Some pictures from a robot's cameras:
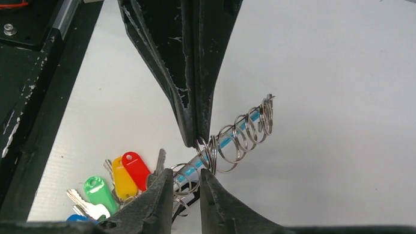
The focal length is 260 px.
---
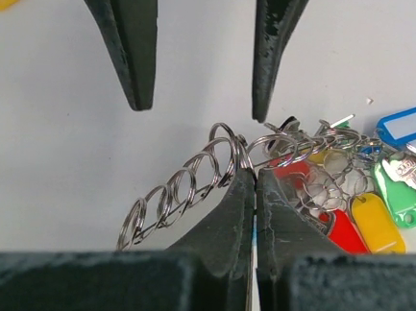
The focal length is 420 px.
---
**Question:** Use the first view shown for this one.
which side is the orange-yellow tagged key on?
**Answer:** left

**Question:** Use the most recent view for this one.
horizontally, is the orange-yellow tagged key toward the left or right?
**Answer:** right

